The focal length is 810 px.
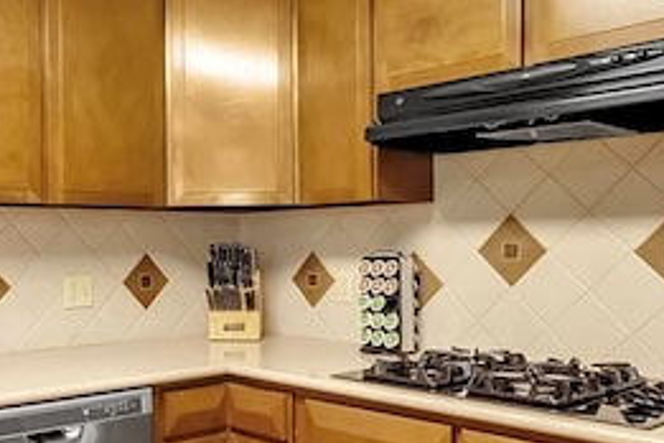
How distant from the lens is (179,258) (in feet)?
10.3

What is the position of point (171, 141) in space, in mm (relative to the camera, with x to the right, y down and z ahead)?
(-561, -278, 2783)

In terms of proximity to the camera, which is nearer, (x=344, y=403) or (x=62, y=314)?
(x=344, y=403)

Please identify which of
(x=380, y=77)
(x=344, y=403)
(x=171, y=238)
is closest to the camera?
(x=344, y=403)

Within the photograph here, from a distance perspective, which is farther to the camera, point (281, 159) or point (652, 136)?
point (281, 159)

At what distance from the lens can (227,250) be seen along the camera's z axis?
3.00m

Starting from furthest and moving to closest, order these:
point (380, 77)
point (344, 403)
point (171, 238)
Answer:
point (171, 238) → point (380, 77) → point (344, 403)

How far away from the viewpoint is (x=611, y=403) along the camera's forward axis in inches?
75.5

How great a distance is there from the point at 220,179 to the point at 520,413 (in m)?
1.34

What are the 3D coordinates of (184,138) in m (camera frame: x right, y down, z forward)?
(-0.52, -0.29, 2.79)

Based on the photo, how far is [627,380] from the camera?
2135 millimetres

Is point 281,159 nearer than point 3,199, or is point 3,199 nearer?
point 3,199

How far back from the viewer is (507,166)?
8.57 feet

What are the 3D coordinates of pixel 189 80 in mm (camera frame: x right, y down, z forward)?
(-502, -490, 2811)

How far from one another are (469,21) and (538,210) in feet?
1.91

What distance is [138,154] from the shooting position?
8.81 feet

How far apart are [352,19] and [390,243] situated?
755mm

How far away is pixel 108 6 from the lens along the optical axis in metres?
2.62

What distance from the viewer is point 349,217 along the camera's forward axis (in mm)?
2999

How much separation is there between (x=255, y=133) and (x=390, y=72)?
52cm

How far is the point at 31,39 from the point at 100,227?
0.75 meters

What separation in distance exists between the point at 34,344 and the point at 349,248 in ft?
3.83

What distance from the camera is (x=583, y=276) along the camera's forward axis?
8.04 ft
